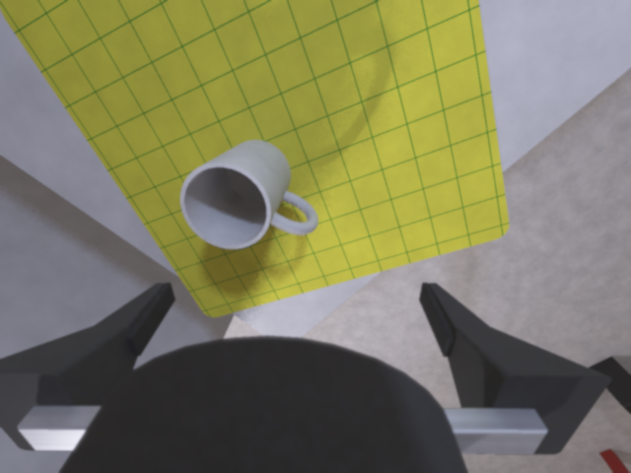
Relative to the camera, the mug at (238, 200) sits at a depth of 300 mm.
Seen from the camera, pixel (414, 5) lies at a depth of 235 mm.
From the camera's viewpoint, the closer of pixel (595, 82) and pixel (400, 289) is pixel (595, 82).
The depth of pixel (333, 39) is 248 mm.
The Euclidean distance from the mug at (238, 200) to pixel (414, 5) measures 219 mm.
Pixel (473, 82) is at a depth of 254 mm.
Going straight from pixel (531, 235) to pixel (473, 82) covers 1323 mm.
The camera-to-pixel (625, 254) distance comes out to 1312 mm.
